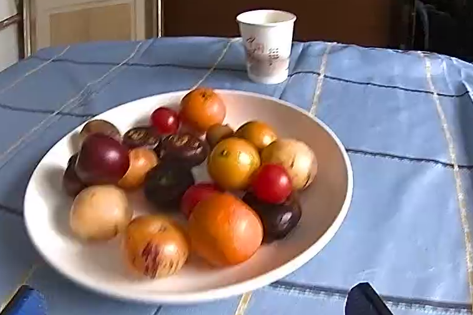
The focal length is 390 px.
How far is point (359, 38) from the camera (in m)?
1.132
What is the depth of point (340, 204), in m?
0.248
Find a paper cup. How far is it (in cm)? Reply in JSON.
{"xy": [265, 30], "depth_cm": 43.0}
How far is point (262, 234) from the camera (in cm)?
25.5
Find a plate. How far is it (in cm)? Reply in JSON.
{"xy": [95, 267], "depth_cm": 25.3}
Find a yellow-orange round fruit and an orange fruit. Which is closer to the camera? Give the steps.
Yellow-orange round fruit: pixel (203, 109), depth ≈ 35.9 cm
Orange fruit: pixel (224, 227), depth ≈ 22.4 cm
Comparison: 22.4 < 35.9
Closer to the camera: orange fruit
